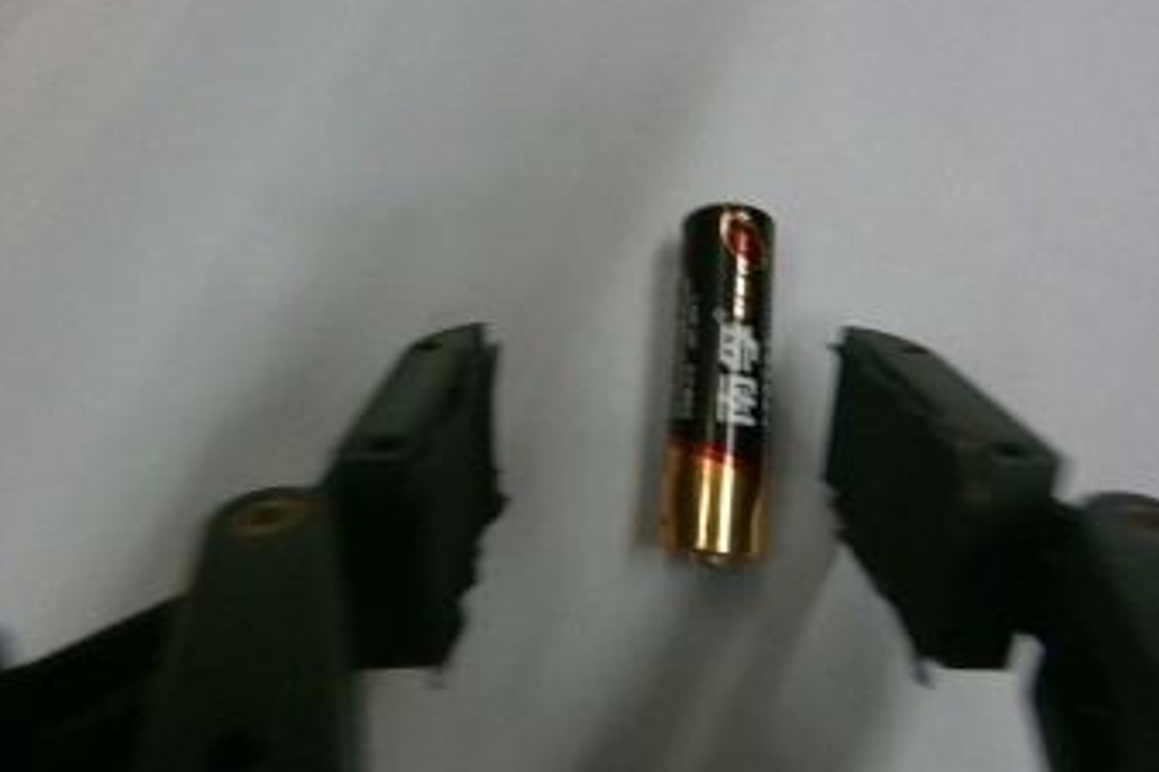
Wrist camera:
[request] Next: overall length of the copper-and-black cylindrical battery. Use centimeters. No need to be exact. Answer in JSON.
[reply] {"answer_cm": 5}
